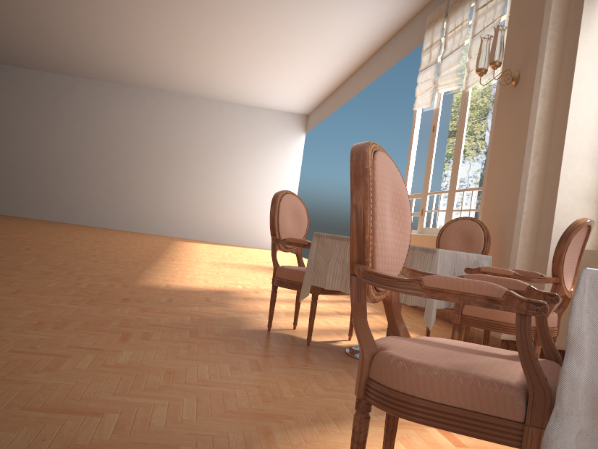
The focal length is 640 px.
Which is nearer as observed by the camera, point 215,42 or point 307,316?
point 307,316

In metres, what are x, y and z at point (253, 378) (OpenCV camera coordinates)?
(-0.20, 0.68, 2.83)

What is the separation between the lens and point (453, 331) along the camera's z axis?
3295mm

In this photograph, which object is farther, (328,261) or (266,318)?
(266,318)

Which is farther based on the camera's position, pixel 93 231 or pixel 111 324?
pixel 93 231

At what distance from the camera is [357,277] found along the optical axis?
1.53m

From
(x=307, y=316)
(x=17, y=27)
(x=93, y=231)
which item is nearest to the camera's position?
(x=307, y=316)

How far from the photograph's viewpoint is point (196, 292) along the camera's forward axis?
18.7 feet

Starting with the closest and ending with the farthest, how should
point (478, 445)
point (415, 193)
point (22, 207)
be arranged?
point (478, 445) < point (415, 193) < point (22, 207)

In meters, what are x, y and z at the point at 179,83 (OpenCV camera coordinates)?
(-3.09, -3.63, 16.64)

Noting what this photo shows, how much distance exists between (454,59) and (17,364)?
5860mm

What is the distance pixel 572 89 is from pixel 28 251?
6077 millimetres

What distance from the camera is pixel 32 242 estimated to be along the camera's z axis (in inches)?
356

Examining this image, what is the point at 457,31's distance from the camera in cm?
723

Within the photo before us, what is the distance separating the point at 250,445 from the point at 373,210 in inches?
35.9

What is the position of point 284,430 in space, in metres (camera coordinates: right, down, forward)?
(-0.05, 0.70, 2.16)

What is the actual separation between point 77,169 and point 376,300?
1730 cm

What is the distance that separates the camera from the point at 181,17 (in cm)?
1101

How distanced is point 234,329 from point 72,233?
9581mm

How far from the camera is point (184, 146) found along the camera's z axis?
18.1m

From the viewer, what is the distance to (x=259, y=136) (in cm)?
1844

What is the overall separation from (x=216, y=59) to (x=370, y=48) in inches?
148

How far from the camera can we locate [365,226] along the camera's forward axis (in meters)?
1.48
